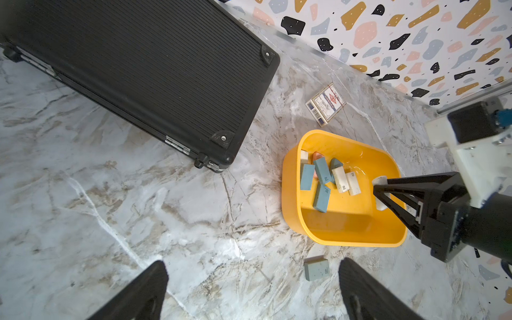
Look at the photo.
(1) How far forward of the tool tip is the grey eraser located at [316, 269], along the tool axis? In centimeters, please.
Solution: approx. 13.1 centimeters
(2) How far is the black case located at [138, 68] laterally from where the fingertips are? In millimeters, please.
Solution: 131 millimeters left
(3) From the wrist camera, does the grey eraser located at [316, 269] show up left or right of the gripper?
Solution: right
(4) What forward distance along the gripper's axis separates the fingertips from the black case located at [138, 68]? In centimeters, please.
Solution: approx. 16.9 centimeters
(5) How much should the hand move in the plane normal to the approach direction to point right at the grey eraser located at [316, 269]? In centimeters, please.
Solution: 10.4 centimeters right, 18.8 centimeters down
